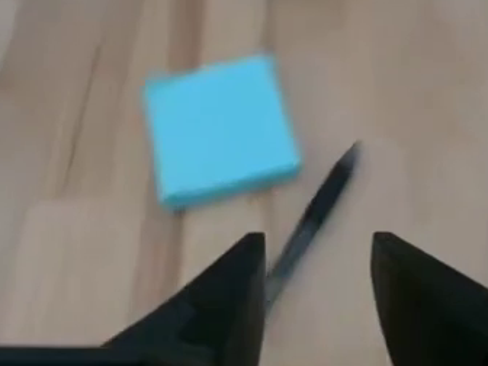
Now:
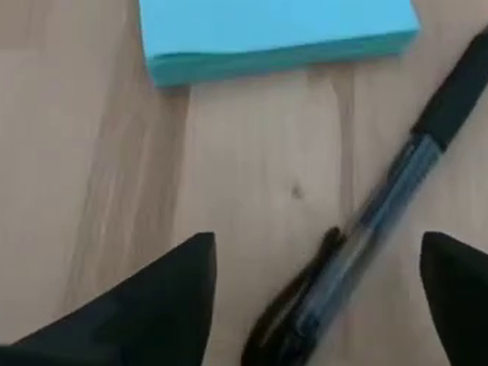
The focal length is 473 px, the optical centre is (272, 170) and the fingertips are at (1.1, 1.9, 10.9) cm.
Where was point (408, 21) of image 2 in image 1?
[295, 158]
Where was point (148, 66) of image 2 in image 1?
[164, 200]
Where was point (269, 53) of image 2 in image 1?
[224, 186]
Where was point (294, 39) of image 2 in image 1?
[238, 175]
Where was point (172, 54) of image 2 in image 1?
[176, 193]
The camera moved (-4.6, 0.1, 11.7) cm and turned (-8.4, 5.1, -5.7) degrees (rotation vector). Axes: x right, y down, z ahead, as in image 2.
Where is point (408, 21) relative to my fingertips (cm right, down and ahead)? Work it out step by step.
Match in image 1: (295, 158)
Lens distortion: small
With the camera's turn undone = (295, 158) rotated by (8.4, -5.1, 5.7) degrees = (257, 88)
Disparity in x = 257 − 408 = -151 px
Pixels from centre = 257 − 272 = -15 px
Depth = (focal length × move right − pixels from centre × move ahead) ÷ disparity = (473 × (-4.6) − (-15) × 11.7) ÷ (-151) = (-2175.8 − (-175.5)) ÷ (-151) = -2000.3 ÷ (-151) = 13.2 cm
Right of the camera = (x − centre x) × depth ÷ focal length = (408 − 272) × 13.2 ÷ 473 = 3.8 cm
Down from the camera = (y − centre y) × depth ÷ focal length = (21 − 170) × 13.2 ÷ 473 = -4.2 cm
Offset = (right, down, depth) − fingertips = (3.8, -4.2, 13.2) − (1.1, 1.9, 10.9) = (2.7, -6.1, 2.3) cm
If I closed now, would that point be between the fingertips? no
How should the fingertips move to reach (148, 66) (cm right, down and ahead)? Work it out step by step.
Match in image 1: (164, 200)
Lens distortion: small
With the camera's turn undone = (164, 200) rotated by (8.4, -5.1, 5.7) degrees = (119, 117)
Disparity in y = 117 − 66 = 51 px
Pixels from centre = 117 − 170 = -53 px
Depth = (focal length × move down − pixels from centre × move ahead) ÷ disparity = (473 × 0.1 − (-53) × 11.7) ÷ 51 = (47.3 − (-620.1)) ÷ 51 = 667.4 ÷ 51 = 13.1 cm
Right of the camera = (x − centre x) × depth ÷ focal length = (148 − 272) × 13.1 ÷ 473 = -3.4 cm
Down from the camera = (y − centre y) × depth ÷ focal length = (66 − 170) × 13.1 ÷ 473 = -2.9 cm
Offset = (right, down, depth) − fingertips = (-3.4, -2.9, 13.1) − (1.1, 1.9, 10.9) = (-4.5, -4.8, 2.2) cm
If I closed now, would that point be between the fingertips? no
